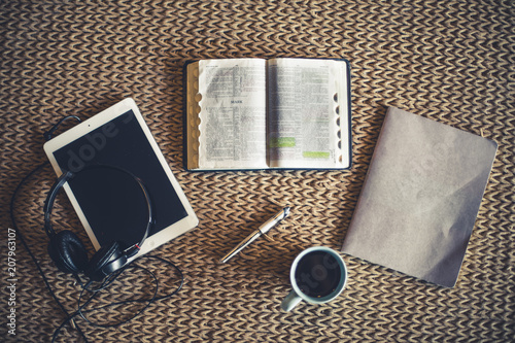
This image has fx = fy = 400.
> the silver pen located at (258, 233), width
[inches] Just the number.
0.5
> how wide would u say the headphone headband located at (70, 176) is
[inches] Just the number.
6.6
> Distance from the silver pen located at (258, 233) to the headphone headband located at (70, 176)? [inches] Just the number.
12.5
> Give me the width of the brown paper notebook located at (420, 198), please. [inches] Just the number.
7.8
